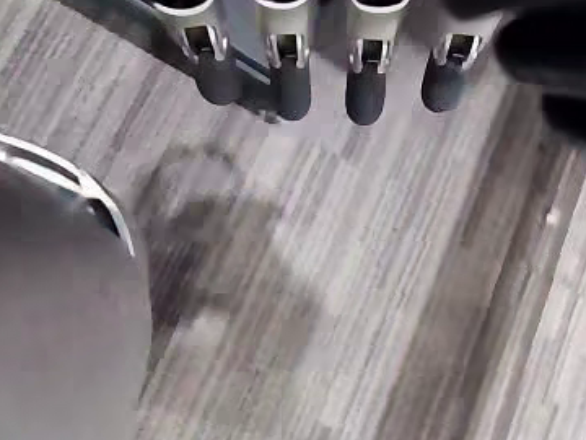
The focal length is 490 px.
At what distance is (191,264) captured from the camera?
1.932ft

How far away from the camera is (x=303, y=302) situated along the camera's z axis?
62.6cm

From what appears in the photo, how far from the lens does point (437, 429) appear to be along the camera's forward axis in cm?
68.4

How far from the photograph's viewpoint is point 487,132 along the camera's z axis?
2.333 feet

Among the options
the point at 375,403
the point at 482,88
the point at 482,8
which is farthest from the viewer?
the point at 482,88

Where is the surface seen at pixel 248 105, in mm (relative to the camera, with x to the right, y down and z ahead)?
(-52, -138, 610)

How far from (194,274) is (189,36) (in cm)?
48.0

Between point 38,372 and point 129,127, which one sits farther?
point 129,127

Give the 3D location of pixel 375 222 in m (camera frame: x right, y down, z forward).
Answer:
(0.112, 0.003, 0.656)

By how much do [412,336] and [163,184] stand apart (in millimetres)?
382

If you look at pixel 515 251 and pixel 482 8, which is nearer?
pixel 482 8

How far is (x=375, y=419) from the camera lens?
2.148ft

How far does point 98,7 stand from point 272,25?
0.506 meters

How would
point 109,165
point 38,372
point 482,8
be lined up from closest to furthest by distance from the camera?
point 482,8
point 38,372
point 109,165

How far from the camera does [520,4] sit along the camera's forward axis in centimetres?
6.4

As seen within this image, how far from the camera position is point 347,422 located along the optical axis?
64.3cm

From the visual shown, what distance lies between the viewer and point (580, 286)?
76.5 centimetres

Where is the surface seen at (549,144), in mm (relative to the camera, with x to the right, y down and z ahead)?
(405, -120, 746)

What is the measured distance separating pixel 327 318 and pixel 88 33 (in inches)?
16.71

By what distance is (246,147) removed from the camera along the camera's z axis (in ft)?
1.996

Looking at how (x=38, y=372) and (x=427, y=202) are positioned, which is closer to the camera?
(x=38, y=372)

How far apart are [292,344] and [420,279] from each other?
0.201 metres

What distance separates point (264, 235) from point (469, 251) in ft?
1.004
